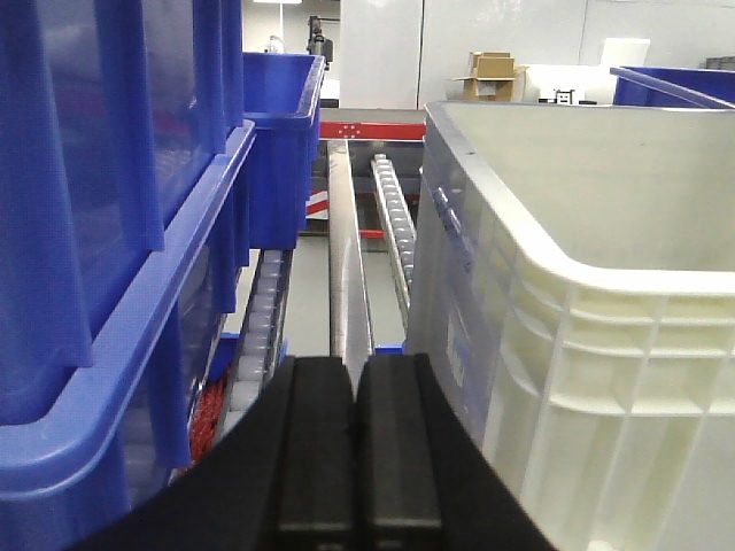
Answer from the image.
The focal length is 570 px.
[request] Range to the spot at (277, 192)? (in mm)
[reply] Close to 650 millimeters.
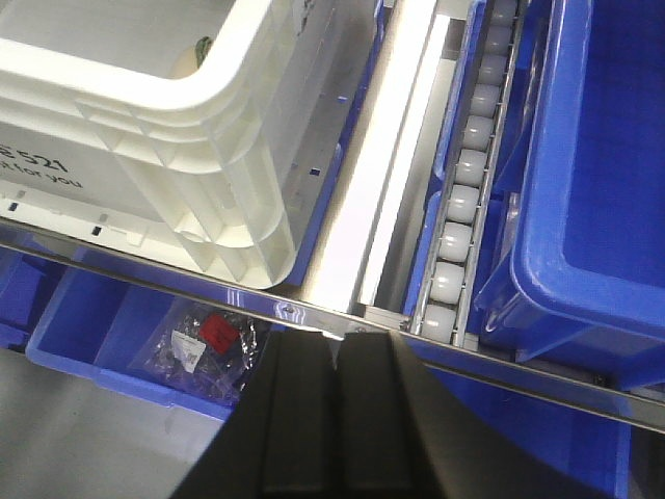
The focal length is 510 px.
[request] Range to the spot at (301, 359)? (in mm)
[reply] Close to 99 millimeters.
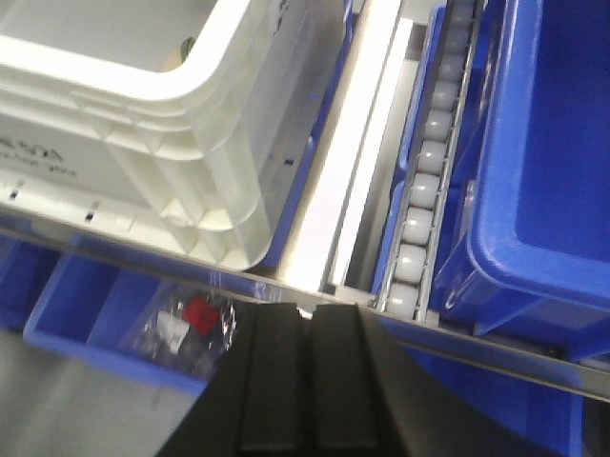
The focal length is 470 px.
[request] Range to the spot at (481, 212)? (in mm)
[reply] Close to 184 millimeters.
